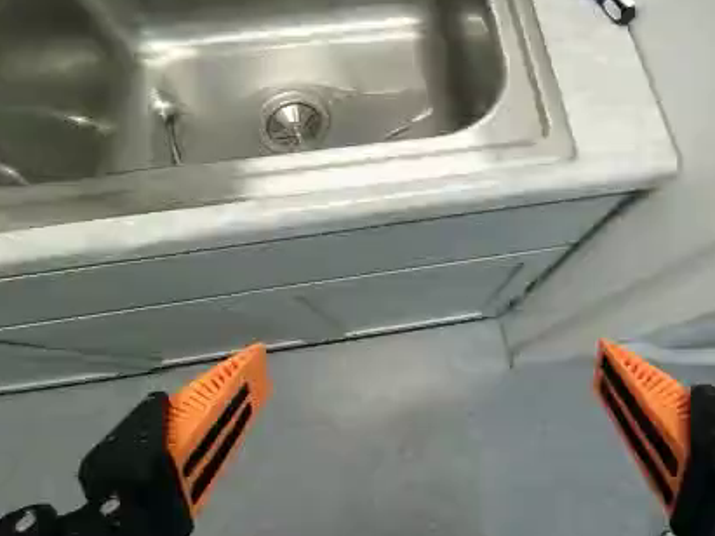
Input: In this picture, how far from the camera is the drain at 294,120? Tell me briefly.
Output: It's 26.3 inches away.
Input: What distance separates the drain at 294,120 from the spot at pixel 282,477? Tell me briefly.
Output: approx 36.0 inches
Input: how much farther is the spot at pixel 465,404 compared to the spot at pixel 585,26
Tell me briefly.
Output: It's 28.9 inches farther away.
Input: For this image, determine the depth of the spot at pixel 468,371. Tell me briefly.
Output: 45.4 inches.
Input: Find which of the spot at pixel 282,477 and the spot at pixel 588,162 lies farther from the camera. Tell me briefly.
Output: The spot at pixel 282,477 is the farther one.
Input: Give me the range from the camera to the spot at pixel 286,434. Tell me briefly.
Output: It's roughly 46.2 inches from the lens.
Input: What depth does the camera see the spot at pixel 249,430 at? Tell me briefly.
Output: I'd estimate 46.7 inches.
